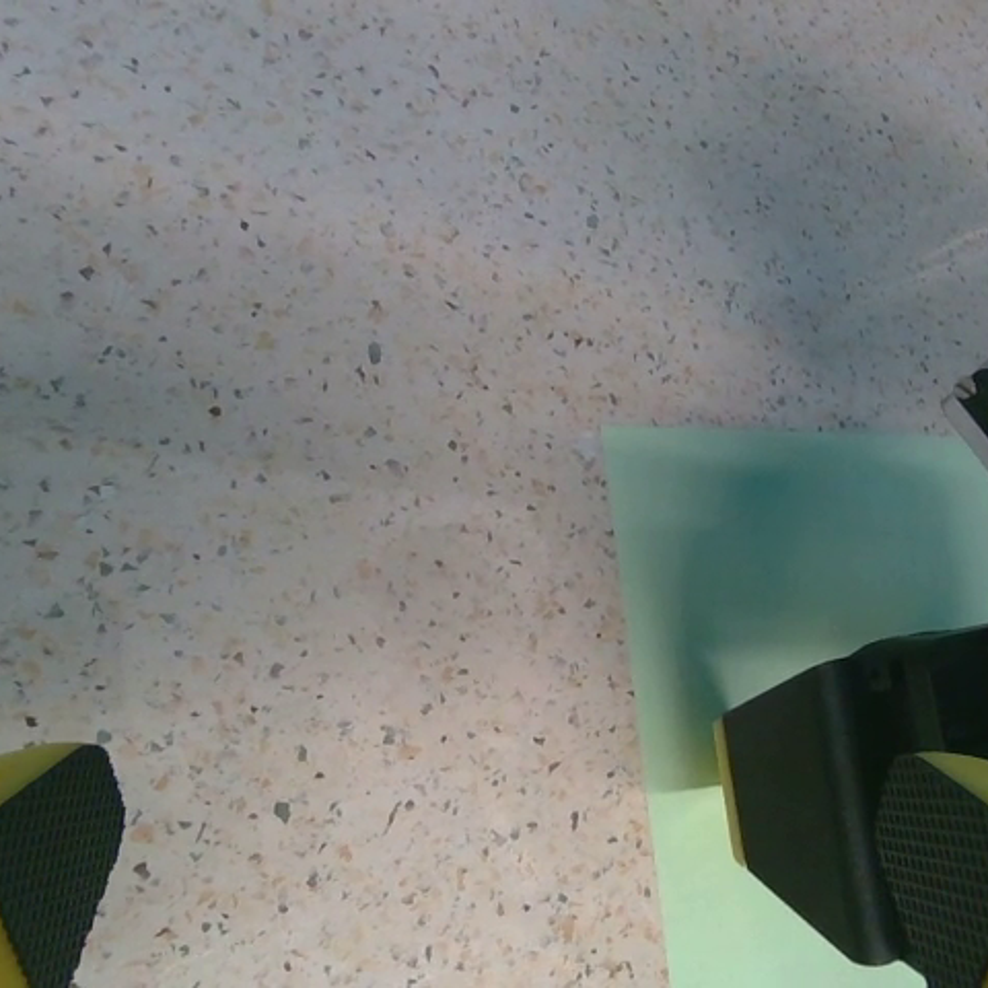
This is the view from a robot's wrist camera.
Q: how far are the fingertips from the pale mint-green paper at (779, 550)?
18.0 centimetres.
